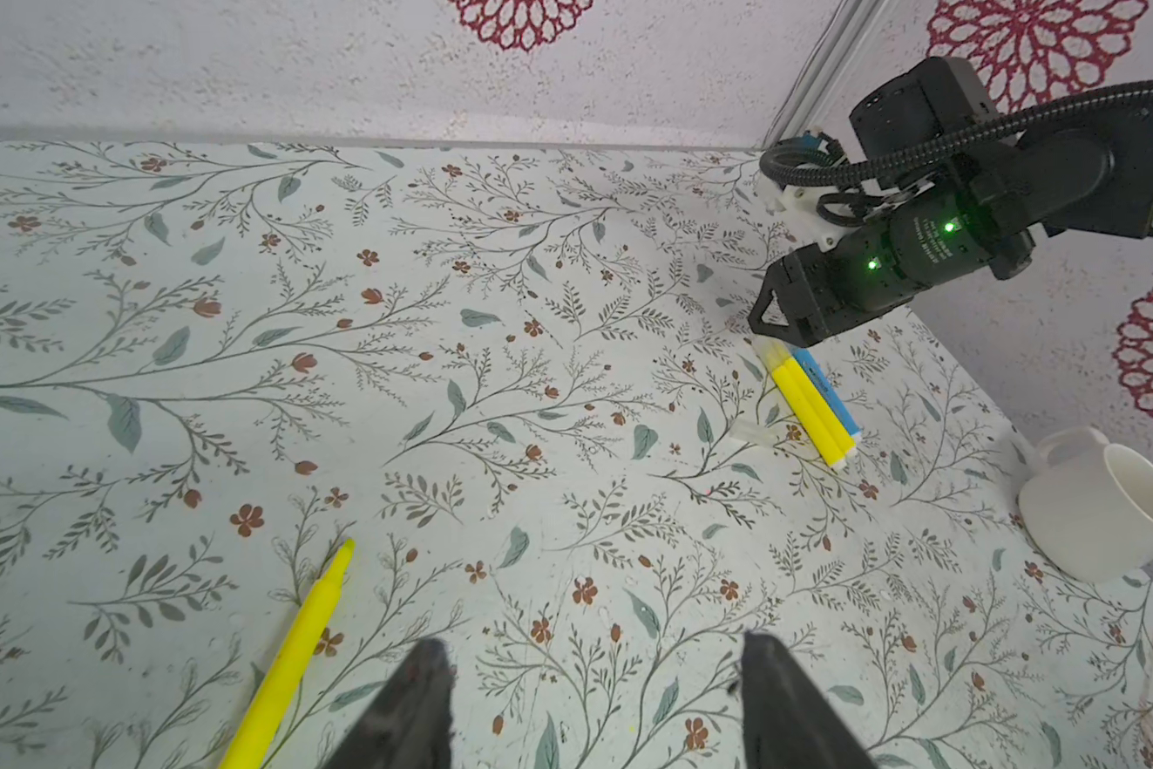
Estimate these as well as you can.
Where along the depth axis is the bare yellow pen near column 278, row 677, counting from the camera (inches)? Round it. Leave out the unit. 11
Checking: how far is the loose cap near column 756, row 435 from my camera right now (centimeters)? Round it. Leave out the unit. 49
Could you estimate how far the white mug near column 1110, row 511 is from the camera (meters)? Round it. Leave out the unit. 0.49
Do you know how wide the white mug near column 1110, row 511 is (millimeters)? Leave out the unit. 127
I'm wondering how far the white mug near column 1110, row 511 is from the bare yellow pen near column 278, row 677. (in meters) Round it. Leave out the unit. 0.61
